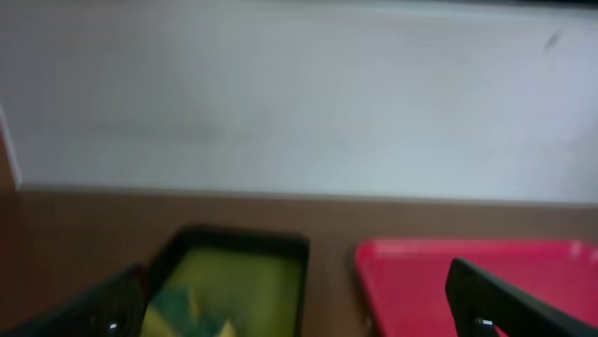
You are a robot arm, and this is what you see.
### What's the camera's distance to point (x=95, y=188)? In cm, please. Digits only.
63.1

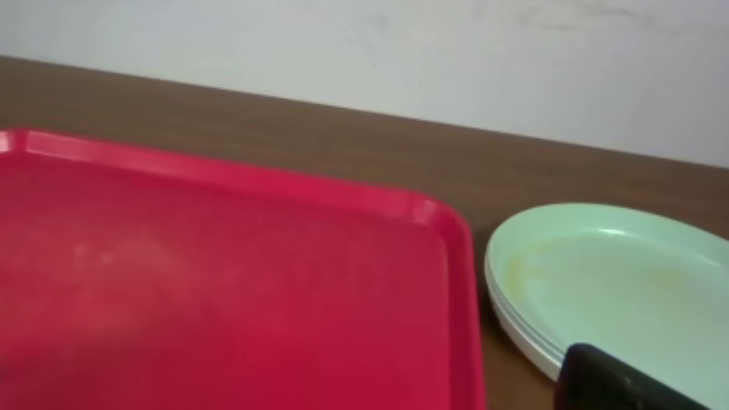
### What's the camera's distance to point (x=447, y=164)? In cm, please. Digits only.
55.9

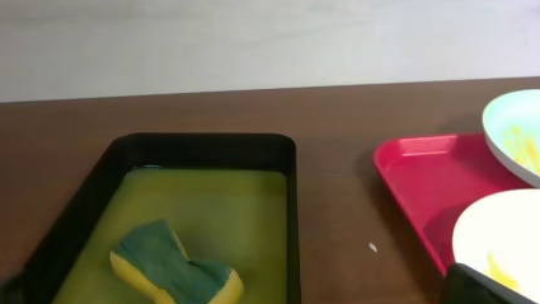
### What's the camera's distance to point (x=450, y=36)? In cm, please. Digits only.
60.7

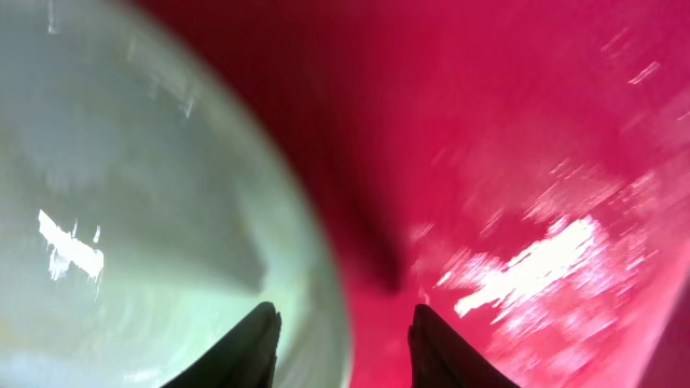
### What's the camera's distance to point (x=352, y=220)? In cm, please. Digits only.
9.6

